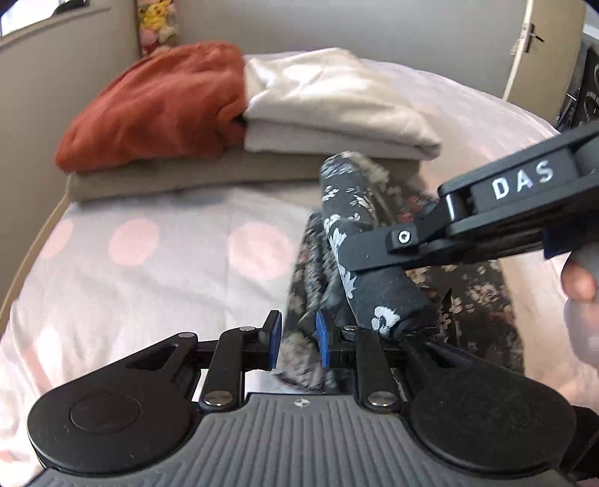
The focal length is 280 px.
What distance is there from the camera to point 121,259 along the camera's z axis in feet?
0.841

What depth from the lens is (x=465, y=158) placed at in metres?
0.439

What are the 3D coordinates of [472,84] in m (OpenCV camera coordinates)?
(1.183, -1.173, 1.442)

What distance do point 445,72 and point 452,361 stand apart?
6.596 feet

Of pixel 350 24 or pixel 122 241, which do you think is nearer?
pixel 122 241

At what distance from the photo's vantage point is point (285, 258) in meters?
0.273

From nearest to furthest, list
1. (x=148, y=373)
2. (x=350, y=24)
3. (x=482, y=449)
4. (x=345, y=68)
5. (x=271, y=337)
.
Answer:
(x=482, y=449) < (x=148, y=373) < (x=271, y=337) < (x=345, y=68) < (x=350, y=24)

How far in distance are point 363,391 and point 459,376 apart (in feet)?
0.090

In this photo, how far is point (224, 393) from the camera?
6.3 centimetres

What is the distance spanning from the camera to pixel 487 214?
0.075m

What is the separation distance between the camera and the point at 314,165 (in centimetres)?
33.0

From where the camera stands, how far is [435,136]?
305 mm

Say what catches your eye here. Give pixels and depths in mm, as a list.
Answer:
- spotted bedspread [150, 270]: 251 mm

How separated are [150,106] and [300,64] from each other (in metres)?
0.257

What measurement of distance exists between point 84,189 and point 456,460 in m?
0.427

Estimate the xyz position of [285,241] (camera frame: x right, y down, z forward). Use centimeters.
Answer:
(-1.7, -1.1, 28.6)

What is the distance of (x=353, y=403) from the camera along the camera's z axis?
6.0 centimetres
